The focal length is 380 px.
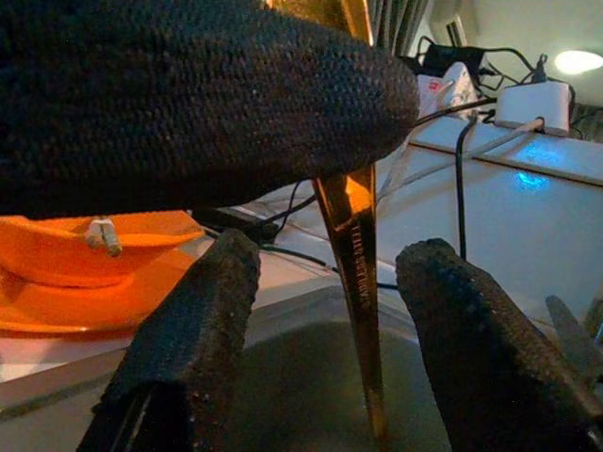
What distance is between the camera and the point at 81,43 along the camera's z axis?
0.045 metres

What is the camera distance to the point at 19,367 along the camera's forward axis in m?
0.206

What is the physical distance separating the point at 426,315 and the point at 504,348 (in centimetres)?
2.6

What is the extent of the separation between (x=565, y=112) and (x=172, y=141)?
468mm

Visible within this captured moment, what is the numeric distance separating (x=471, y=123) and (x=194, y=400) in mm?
452

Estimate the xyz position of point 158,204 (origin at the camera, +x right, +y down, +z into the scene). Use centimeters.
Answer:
(-2.2, -0.3, 5.8)

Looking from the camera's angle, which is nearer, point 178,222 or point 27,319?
point 27,319

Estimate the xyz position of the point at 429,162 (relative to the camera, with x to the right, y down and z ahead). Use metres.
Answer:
(0.160, -0.074, 0.473)

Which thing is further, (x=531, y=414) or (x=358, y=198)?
(x=358, y=198)

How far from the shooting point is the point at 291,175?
0.213 feet

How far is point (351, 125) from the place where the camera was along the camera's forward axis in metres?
0.065

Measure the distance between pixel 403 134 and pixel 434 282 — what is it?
0.113 feet

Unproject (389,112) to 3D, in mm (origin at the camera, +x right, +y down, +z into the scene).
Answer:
(15, -19, 66)

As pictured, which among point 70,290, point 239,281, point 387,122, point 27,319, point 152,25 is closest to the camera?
point 152,25

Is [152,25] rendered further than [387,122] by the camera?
No

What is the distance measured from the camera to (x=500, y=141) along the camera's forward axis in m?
0.396

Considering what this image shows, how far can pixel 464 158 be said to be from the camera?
0.438m

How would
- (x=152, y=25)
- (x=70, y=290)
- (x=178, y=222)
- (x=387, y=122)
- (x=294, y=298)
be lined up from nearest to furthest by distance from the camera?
(x=152, y=25), (x=387, y=122), (x=70, y=290), (x=178, y=222), (x=294, y=298)

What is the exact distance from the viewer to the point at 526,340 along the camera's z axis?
6.2 centimetres

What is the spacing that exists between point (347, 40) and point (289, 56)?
12 mm

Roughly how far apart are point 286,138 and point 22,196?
1.45 inches

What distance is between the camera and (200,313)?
67mm

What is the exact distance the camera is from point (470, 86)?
499mm
